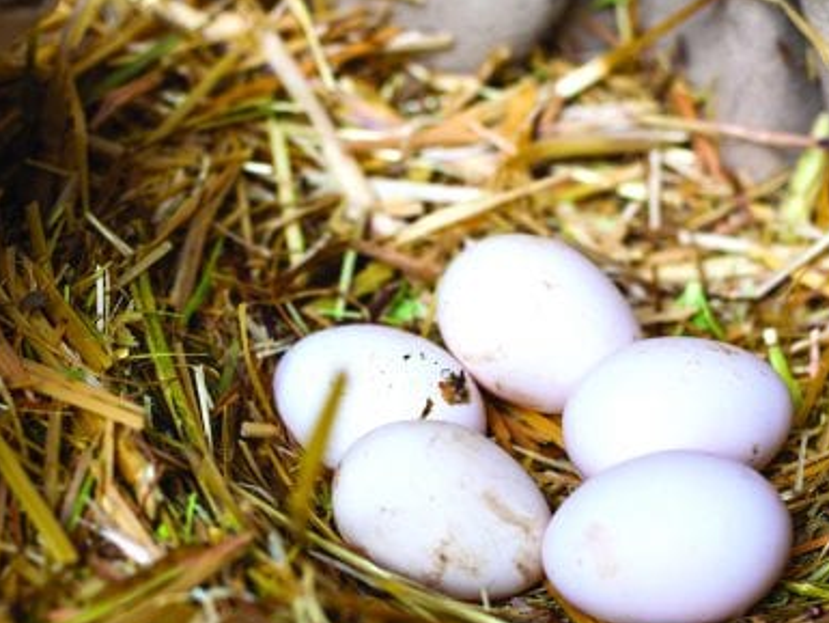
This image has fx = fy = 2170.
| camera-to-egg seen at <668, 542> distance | 49.5 cm |
